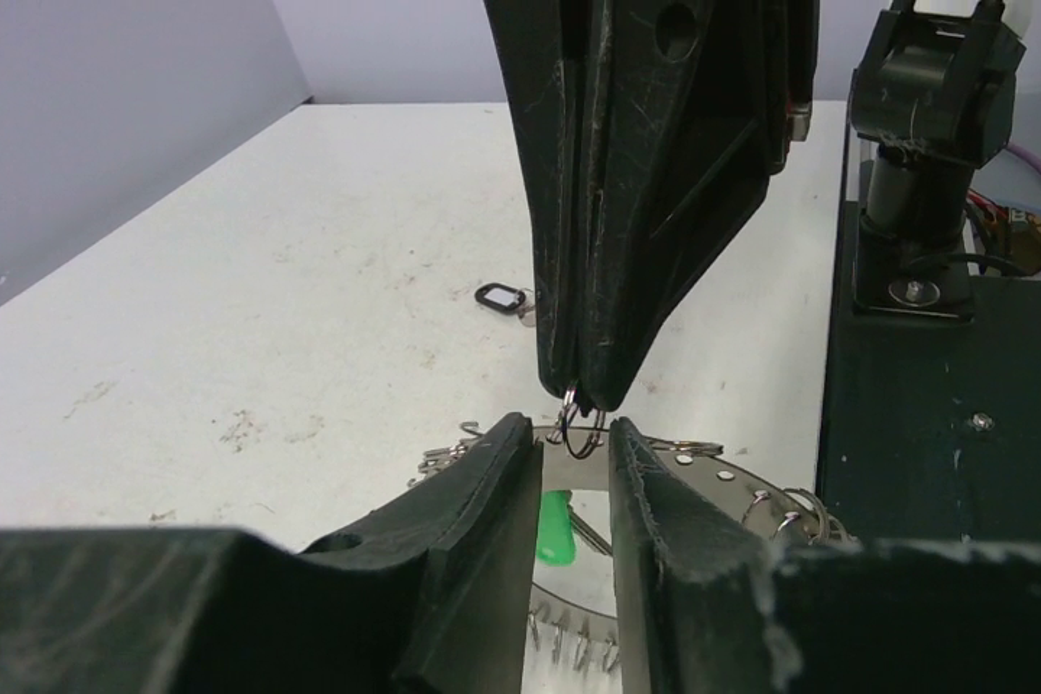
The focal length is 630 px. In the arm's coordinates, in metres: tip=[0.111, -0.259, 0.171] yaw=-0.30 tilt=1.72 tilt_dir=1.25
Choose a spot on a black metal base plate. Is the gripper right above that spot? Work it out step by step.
Black metal base plate: at (924, 477)
Going straight down, the gripper lands at: (576, 459)
Offset right in the image: about 0.153 m
Offset up in the image: about 0.091 m, ignoring height (the point only appears below the landing spot because of the viewpoint)
Image right, in the arm's axes = (cos(yaw), sin(yaw)) = (cos(-0.30), sin(-0.30)) = (0.955, -0.296)
Image up, in the arm's axes = (-sin(yaw), cos(yaw)) = (0.296, 0.955)
Move = offset right * image right + offset up * image up = 0.153 * (0.955, -0.296) + 0.091 * (0.296, 0.955) = (0.173, 0.042) m
Target = tip + move = (0.111, -0.259) + (0.173, 0.042) = (0.284, -0.217) m
Distance to move = sqrt(0.173^2 + 0.042^2) = 0.178 m
Lined up (within 0.02 m)? 0.178 >= 0.02, so no
